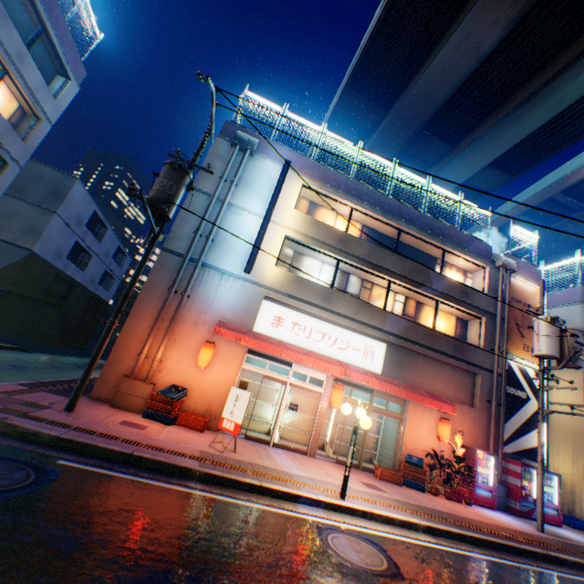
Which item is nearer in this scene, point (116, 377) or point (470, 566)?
point (470, 566)

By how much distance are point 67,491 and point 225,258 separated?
894 cm

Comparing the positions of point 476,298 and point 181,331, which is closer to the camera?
point 181,331

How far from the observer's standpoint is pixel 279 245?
12.9 m

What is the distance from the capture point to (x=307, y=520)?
18.8ft

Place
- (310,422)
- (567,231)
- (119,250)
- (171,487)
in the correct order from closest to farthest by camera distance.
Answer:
(171,487) → (310,422) → (567,231) → (119,250)

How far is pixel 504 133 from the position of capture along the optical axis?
2205cm

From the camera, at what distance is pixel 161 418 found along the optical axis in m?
9.19

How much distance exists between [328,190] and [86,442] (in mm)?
13114

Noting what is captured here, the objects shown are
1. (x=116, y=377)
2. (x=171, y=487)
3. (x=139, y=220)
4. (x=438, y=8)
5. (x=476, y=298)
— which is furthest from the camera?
(x=139, y=220)

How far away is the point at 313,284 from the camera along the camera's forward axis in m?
12.9

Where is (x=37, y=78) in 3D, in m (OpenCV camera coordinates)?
(-12.35, -10.35, 14.19)

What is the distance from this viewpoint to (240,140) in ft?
42.9

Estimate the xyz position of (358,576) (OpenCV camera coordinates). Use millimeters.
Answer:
(977, 4198, 4312)

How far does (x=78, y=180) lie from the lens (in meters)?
20.9

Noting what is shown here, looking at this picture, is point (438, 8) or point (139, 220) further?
point (139, 220)

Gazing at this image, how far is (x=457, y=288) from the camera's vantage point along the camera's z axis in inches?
596

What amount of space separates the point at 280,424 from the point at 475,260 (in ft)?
43.9

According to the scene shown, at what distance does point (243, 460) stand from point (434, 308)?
11500 millimetres

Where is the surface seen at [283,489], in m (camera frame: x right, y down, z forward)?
(-0.19, 4.35, 6.43)

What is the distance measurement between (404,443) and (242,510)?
30.6 feet

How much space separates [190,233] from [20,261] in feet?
48.8

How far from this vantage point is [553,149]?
2389 cm
